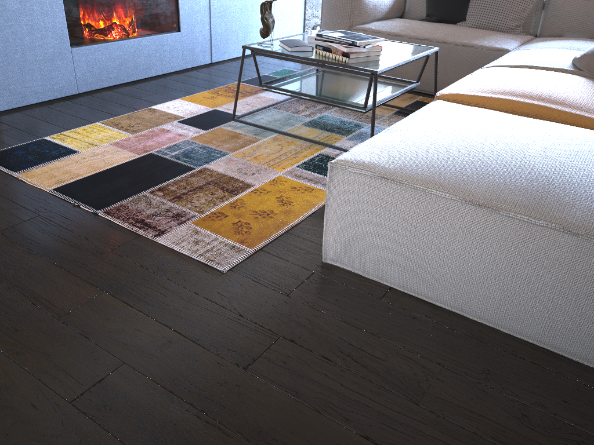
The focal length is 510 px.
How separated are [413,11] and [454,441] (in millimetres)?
3678

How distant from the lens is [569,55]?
8.81 ft

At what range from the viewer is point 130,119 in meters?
2.75

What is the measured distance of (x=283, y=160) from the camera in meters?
2.35

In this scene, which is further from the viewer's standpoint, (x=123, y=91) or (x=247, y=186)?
(x=123, y=91)

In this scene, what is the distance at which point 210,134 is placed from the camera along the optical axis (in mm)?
2597

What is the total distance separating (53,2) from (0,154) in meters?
1.06

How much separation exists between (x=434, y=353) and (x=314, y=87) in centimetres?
182

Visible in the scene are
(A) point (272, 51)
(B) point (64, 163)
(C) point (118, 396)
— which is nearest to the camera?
(C) point (118, 396)

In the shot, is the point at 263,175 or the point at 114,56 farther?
the point at 114,56

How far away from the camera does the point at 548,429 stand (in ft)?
3.68

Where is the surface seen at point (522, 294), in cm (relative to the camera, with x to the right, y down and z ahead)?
(57, 17, 129)

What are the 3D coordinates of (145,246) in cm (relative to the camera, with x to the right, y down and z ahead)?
(-50, 7, 168)

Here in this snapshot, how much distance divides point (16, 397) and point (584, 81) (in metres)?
2.39

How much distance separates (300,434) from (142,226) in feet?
3.23

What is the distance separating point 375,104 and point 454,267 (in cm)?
114

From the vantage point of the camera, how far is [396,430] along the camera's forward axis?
1101 mm

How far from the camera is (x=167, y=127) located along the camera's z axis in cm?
266

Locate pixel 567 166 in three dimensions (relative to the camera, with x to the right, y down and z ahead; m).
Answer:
(0.73, -0.16, 1.39)

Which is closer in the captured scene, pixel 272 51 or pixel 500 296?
pixel 500 296

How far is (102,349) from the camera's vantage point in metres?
1.27

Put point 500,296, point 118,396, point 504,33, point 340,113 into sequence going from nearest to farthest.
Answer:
point 118,396
point 500,296
point 340,113
point 504,33

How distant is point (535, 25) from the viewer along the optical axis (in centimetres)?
368
